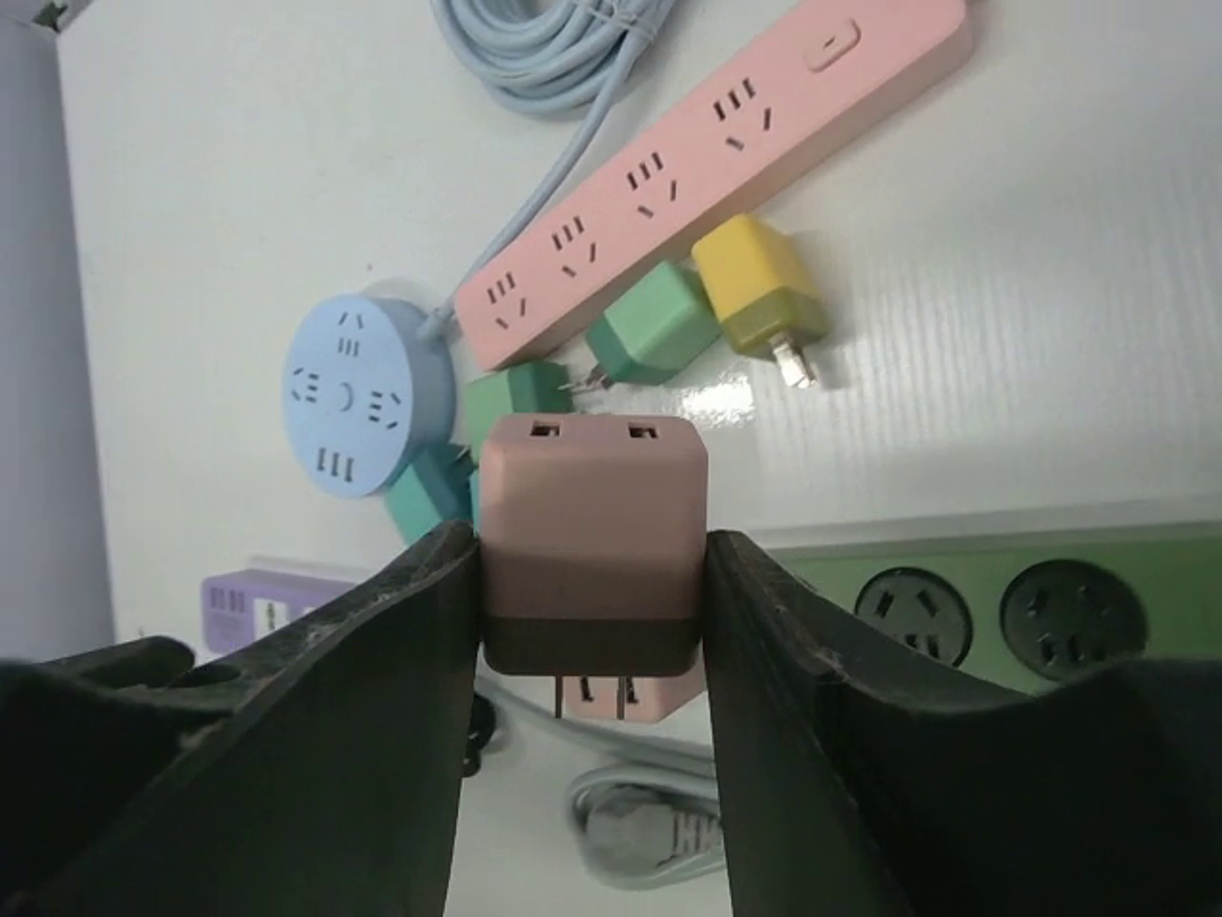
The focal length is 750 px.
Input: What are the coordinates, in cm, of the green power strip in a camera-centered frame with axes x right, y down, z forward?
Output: (15.4, 3.1, 20.4)
